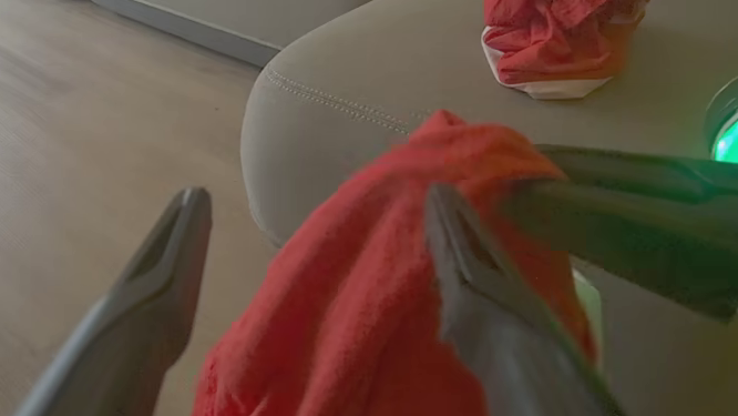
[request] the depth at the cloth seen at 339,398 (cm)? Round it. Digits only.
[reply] 12
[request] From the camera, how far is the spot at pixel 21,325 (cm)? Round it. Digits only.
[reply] 74
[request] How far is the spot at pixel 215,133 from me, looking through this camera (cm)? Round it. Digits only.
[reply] 108
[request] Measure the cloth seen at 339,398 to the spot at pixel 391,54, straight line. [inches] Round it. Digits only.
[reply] 19
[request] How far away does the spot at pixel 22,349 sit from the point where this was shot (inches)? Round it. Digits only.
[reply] 28
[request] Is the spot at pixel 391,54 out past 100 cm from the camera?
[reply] no
